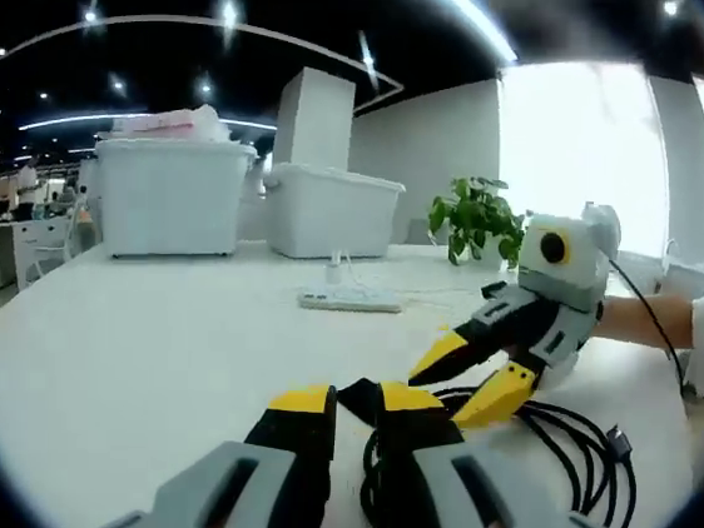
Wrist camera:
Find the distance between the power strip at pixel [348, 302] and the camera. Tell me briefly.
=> It's roughly 36.6 cm from the lens.
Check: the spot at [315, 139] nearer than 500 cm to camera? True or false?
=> true
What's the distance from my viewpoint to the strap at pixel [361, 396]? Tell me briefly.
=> 18.2 cm, roughly.
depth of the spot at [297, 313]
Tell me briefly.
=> 33.5 cm, roughly.
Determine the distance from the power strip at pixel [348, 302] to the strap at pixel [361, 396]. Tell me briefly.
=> Roughly 19.1 cm in a straight line.
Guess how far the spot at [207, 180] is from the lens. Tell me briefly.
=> Around 53.5 cm.
